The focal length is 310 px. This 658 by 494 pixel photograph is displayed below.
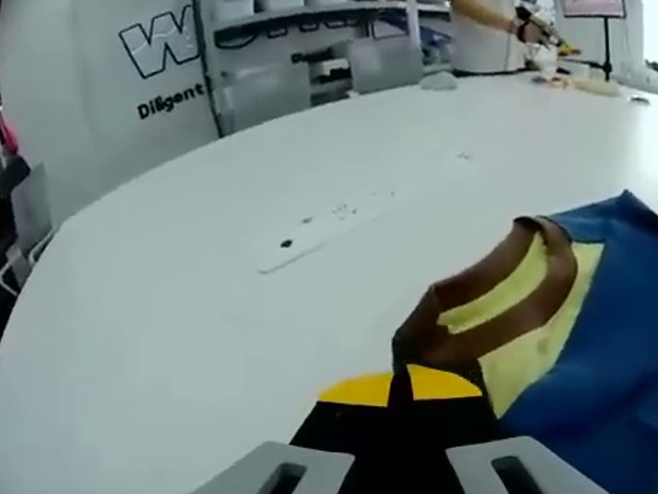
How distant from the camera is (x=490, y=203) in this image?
23.3 cm

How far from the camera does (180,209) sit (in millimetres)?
379

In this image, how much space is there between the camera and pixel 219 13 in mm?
1332

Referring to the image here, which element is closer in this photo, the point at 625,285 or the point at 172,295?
the point at 625,285

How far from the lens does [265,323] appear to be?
18.3cm

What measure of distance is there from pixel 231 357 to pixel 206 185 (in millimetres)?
335

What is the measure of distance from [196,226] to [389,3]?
221.0 cm

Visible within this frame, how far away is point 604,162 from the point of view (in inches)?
9.98

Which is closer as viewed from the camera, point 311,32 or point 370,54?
point 370,54

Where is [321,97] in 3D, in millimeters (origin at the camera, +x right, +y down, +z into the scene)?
(-75, -940, 1778)

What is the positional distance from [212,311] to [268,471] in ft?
0.540

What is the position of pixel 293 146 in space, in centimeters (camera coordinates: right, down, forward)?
(-6.4, -16.7, 49.2)

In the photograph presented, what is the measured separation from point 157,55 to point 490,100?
88.47 inches

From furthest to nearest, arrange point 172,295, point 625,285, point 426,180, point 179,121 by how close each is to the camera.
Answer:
point 179,121, point 426,180, point 172,295, point 625,285

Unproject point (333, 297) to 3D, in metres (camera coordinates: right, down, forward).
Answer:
(0.002, 0.031, 0.189)

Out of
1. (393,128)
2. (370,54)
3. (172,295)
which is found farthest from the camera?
(370,54)

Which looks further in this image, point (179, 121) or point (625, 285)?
point (179, 121)

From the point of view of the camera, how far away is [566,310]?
12.3 cm

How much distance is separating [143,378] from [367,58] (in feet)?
7.035

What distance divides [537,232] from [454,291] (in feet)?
0.285

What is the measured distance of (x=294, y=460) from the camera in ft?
0.187

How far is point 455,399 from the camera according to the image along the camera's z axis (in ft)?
0.250

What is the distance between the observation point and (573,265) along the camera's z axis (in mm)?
141
